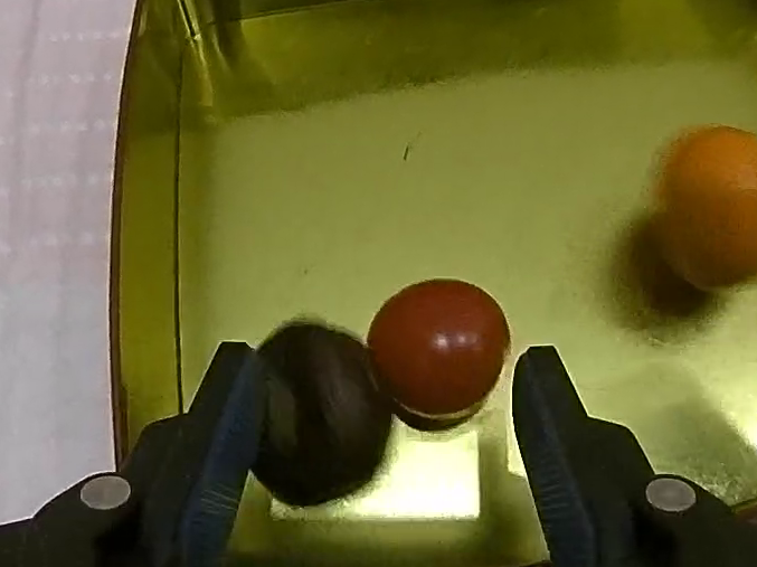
To pick up the red tomato @ (438, 341), how wide is it across?
0.030 meters.
What's the straight distance from the red tomato @ (438, 341) over to the small orange @ (718, 219)?
0.069 meters.
